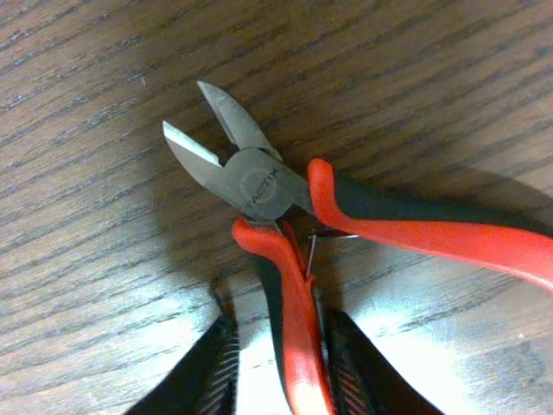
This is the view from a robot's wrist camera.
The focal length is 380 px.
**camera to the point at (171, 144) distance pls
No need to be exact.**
3 inches

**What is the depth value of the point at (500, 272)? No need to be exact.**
3 inches

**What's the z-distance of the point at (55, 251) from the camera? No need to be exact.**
4 inches

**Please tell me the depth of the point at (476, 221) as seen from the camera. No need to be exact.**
3 inches

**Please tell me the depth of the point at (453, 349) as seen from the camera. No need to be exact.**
4 inches

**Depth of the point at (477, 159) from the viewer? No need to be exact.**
3 inches

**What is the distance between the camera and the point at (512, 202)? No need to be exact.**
3 inches

